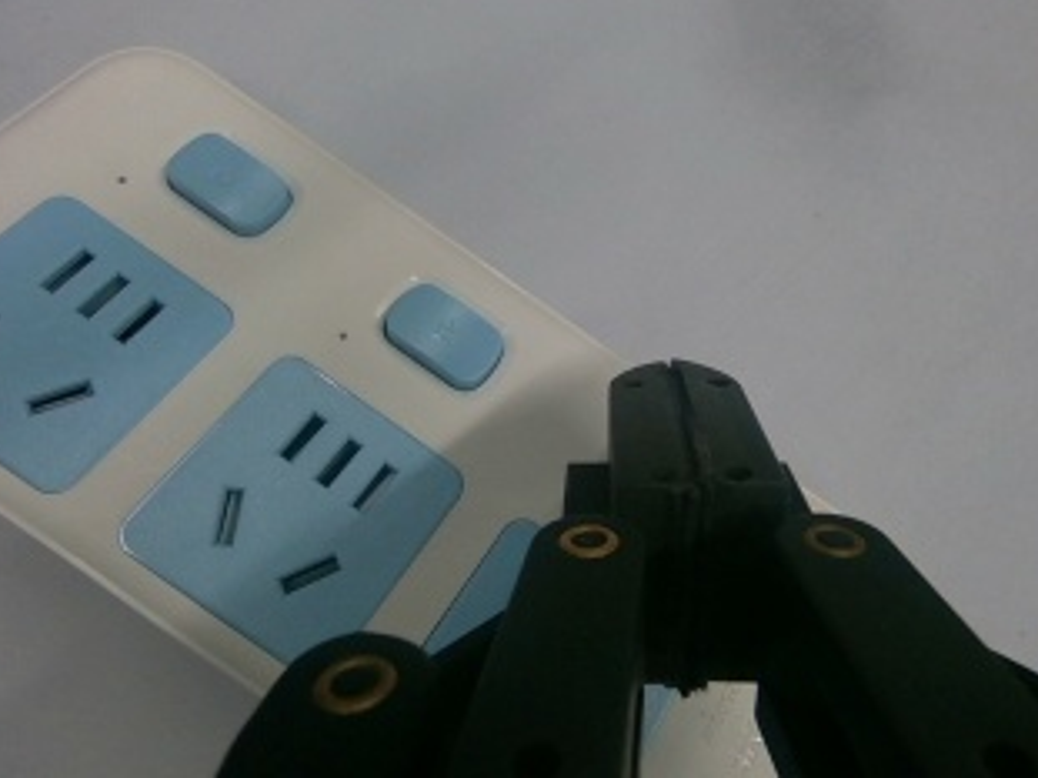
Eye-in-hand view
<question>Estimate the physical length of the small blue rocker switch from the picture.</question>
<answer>0.7 in</answer>
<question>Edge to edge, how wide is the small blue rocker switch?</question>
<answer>0.5 in</answer>
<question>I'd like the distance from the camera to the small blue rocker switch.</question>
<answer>4.5 in</answer>
